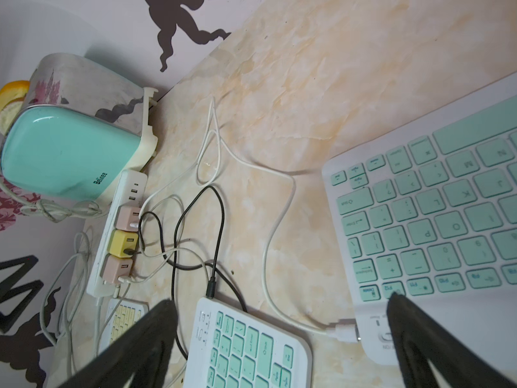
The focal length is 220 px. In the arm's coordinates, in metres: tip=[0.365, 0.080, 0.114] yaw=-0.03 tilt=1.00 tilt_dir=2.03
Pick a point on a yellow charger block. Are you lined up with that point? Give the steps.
Yellow charger block: at (123, 239)
Where the gripper would land if lowered vertically: (356, 297)
Offset right in the image: about -0.393 m
Offset up in the image: about 0.071 m
Image right, in the arm's axes = (cos(yaw), sin(yaw)) = (cos(-0.03), sin(-0.03)) = (1.000, -0.030)
Image up, in the arm's axes = (-sin(yaw), cos(yaw)) = (0.030, 1.000)
Move = offset right * image right + offset up * image up = -0.393 * (1.000, -0.030) + 0.071 * (0.030, 1.000) = (-0.391, 0.083) m
New position = tip + move = (0.365, 0.080) + (-0.391, 0.083) = (-0.026, 0.163) m
Distance to move = sqrt((-0.391)^2 + 0.083^2) = 0.400 m
Lined up (within 0.02 m)? 0.400 >= 0.02, so no
